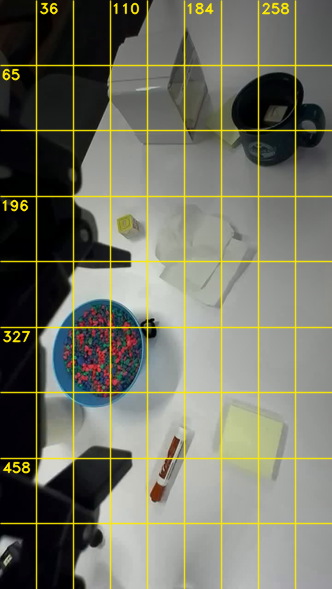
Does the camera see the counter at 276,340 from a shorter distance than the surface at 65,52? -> yes
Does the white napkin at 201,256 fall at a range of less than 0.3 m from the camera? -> no
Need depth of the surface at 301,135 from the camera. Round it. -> The surface at 301,135 lies at roughly 0.53 m from the camera.
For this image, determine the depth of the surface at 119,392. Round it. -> The distance between the lens and the surface at 119,392 is 0.56 m.
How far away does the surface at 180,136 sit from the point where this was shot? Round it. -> The surface at 180,136 appears at a camera distance of 0.65 m.
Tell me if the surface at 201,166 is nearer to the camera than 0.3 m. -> no
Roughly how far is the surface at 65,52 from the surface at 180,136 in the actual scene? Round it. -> The surface at 180,136 lies at a distance from the surface at 65,52 of about 1.89 m.
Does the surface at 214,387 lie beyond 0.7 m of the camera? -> no
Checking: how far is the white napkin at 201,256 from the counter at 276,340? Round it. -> The segment joining the white napkin at 201,256 and the counter at 276,340 has a length of 0.19 m.
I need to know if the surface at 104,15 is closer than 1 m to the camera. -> no
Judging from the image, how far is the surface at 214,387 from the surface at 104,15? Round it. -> The direct distance between the surface at 214,387 and the surface at 104,15 works out to 2.30 m.
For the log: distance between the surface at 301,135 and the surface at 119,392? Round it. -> Straight-line distance, the surface at 301,135 to the surface at 119,392: 0.51 m.
